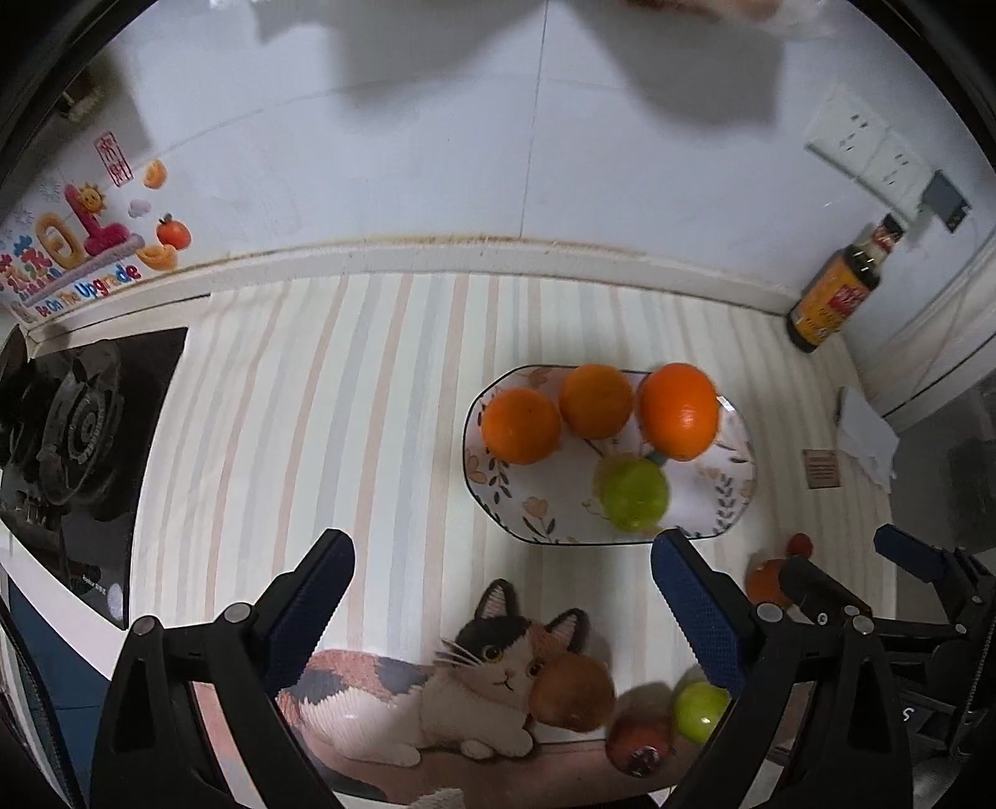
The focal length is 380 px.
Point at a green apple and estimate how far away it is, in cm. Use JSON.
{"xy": [632, 493], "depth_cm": 27.1}
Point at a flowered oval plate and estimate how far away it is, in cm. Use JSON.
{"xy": [734, 491], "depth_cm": 31.1}
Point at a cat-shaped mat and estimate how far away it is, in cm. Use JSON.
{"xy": [434, 691], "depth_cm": 25.4}
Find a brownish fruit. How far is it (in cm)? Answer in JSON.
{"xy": [571, 691], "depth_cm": 21.5}
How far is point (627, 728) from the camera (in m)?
0.210
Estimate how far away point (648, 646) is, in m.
0.273
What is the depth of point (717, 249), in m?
0.365
